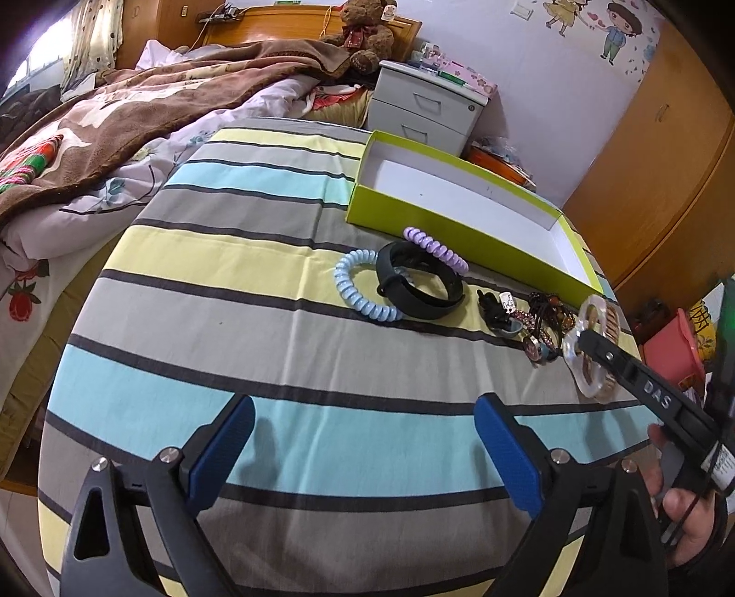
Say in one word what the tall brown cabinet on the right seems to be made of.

Wood

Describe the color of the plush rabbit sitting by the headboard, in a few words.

It's a brown teddy bear, not a rabbit.

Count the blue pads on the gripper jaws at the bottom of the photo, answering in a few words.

Two blue pads.

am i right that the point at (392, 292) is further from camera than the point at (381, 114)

no

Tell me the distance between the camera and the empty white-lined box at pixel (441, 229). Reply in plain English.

The empty white-lined box at pixel (441, 229) sits about 200 millimeters away.

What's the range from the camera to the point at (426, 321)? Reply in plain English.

It's roughly 177 millimeters from the lens.

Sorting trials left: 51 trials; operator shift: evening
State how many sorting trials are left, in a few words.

51 trials

